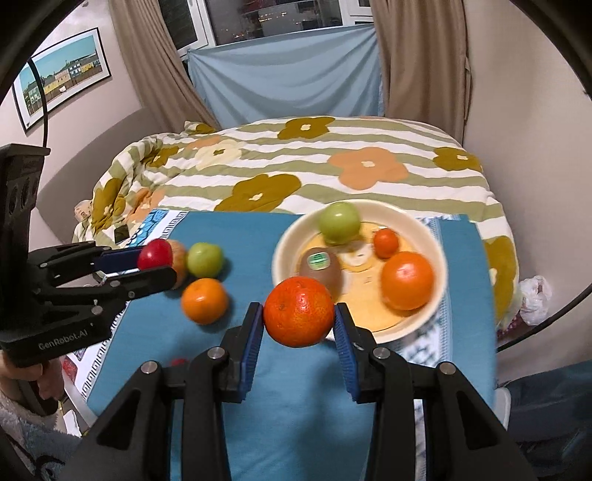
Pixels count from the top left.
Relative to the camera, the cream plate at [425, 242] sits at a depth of 25.3 cm.
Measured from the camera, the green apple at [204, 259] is 27.6 cm away.
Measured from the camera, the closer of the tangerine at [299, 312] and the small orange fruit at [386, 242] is the tangerine.
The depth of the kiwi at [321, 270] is 23.3 cm.
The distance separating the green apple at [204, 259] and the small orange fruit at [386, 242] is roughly 22.6 cm.
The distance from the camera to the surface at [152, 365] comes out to 6.2 cm.
